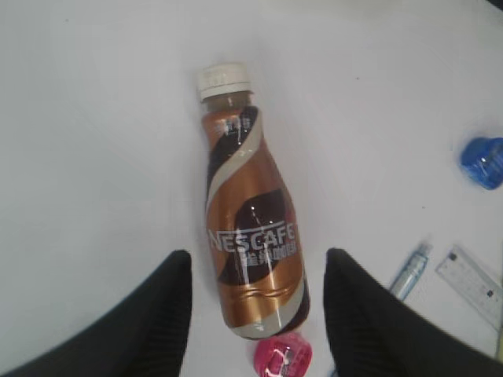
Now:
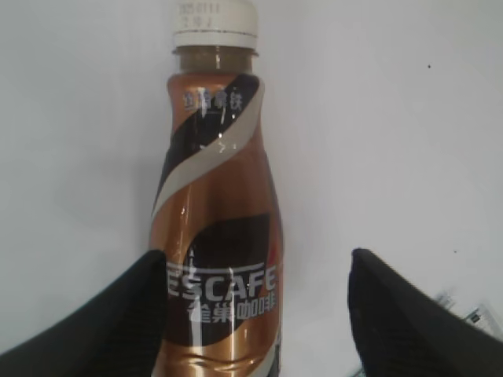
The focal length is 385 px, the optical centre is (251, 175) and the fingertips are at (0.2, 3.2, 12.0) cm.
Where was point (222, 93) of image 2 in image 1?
[237, 120]
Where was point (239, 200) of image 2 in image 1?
[260, 184]
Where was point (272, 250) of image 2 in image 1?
[288, 212]
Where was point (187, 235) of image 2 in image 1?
[233, 211]
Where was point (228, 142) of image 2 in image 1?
[246, 149]
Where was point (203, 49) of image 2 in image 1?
[220, 97]
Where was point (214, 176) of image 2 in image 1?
[241, 171]
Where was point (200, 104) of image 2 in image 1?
[225, 129]
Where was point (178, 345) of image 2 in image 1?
[238, 286]
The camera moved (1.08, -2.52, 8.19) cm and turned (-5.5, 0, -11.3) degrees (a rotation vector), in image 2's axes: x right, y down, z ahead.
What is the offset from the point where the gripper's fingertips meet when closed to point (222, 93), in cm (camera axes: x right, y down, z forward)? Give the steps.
Match in image 1: (237, 120)
Lens distortion: small
Corrected for the turn = (237, 120) rotated by (5.5, 0, 11.3) degrees = (252, 80)
Disparity in x = 252 − 222 = 30 px
Pixels from centre = 252 − 251 = 1 px
Depth = (focal length × move right − pixels from centre × move ahead) ÷ disparity = (385 × 1.08 − 1 × 8.19) ÷ 30 = (415.8 − 8.19) ÷ 30 = 407.61 ÷ 30 = 13.6 cm
Right of the camera = (x − centre x) × depth ÷ focal length = (222 − 251) × 13.6 ÷ 385 = -1.0 cm
Down from the camera = (y − centre y) × depth ÷ focal length = (93 − 175) × 13.6 ÷ 385 = -2.9 cm
Offset = (right, down, depth) − fingertips = (-1.0, -2.9, 13.6) − (0.2, 3.2, 12.0) = (-1.2, -6.1, 1.6) cm
Between the fingers? no
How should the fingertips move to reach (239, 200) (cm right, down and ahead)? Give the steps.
Match in image 1: (260, 184)
Lens distortion: small
Corrected for the turn = (260, 184) rotated by (5.5, 0, 11.3) degrees = (262, 149)
Disparity in y = 149 − 200 = -51 px
Pixels from centre = 149 − 175 = -26 px
Depth = (focal length × move down − pixels from centre × move ahead) ÷ disparity = (385 × (-2.52) − (-26) × 8.19) ÷ (-51) = (-970.2 − (-212.94)) ÷ (-51) = -757.26 ÷ (-51) = 14.8 cm
Right of the camera = (x − centre x) × depth ÷ focal length = (239 − 251) × 14.8 ÷ 385 = -0.5 cm
Down from the camera = (y − centre y) × depth ÷ focal length = (200 − 175) × 14.8 ÷ 385 = 1.0 cm
Offset = (right, down, depth) − fingertips = (-0.5, 1.0, 14.8) − (0.2, 3.2, 12.0) = (-0.7, -2.2, 2.8) cm
Between the fingers? no
